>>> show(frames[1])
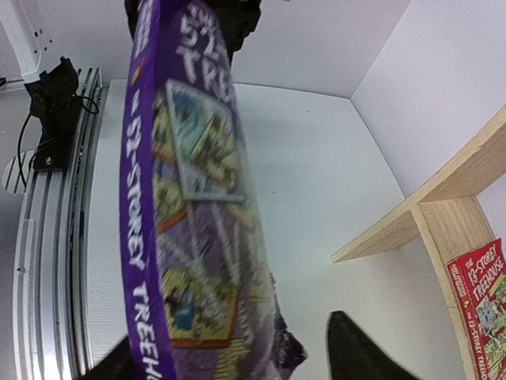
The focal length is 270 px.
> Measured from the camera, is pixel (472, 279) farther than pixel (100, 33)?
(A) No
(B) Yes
A
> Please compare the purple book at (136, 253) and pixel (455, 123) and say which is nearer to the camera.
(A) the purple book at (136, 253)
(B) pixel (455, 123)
A
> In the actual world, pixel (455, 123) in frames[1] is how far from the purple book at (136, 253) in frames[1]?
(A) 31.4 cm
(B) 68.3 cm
B
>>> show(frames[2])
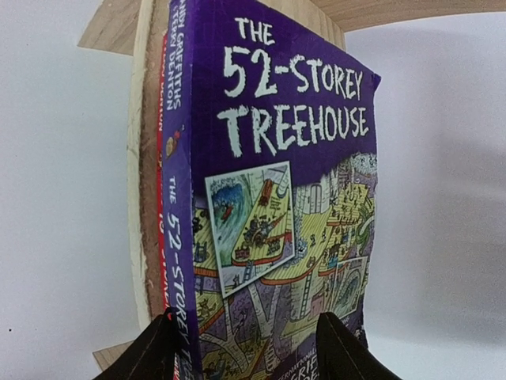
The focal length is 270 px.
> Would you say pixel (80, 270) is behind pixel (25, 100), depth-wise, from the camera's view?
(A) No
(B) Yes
B
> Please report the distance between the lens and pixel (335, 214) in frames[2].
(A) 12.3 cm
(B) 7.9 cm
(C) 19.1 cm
A
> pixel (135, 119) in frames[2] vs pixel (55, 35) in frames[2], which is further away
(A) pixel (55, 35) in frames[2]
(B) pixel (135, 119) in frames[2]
A
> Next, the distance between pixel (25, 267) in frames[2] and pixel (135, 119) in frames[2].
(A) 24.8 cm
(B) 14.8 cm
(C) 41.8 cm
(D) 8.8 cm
A
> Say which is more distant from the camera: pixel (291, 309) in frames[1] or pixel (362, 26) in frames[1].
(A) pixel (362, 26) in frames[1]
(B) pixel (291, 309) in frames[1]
A
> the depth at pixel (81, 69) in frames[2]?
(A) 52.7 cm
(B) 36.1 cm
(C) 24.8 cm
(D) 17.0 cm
C
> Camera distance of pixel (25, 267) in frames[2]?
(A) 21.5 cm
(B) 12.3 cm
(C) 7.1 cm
A
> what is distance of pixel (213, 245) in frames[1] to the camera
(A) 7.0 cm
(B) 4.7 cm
A
